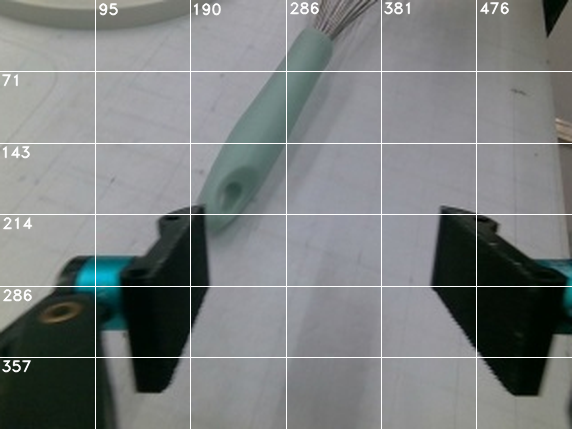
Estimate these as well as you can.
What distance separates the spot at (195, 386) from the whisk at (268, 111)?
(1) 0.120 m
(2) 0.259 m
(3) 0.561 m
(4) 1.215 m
1

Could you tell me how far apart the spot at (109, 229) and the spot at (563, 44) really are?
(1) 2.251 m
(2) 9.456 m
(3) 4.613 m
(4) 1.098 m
4

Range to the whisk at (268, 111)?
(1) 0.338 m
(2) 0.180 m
2

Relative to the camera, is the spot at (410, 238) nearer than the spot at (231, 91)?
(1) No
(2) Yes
2

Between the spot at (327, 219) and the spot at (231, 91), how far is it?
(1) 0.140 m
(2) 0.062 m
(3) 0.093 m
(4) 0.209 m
3

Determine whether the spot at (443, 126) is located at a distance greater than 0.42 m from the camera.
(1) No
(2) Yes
1

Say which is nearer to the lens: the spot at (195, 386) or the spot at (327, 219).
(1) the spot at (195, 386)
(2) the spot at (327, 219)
1

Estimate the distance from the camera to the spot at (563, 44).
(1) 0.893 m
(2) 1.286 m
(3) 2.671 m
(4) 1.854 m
1

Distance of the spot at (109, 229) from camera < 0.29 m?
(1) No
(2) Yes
2

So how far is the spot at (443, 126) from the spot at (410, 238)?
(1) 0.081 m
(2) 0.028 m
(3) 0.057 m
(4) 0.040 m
1

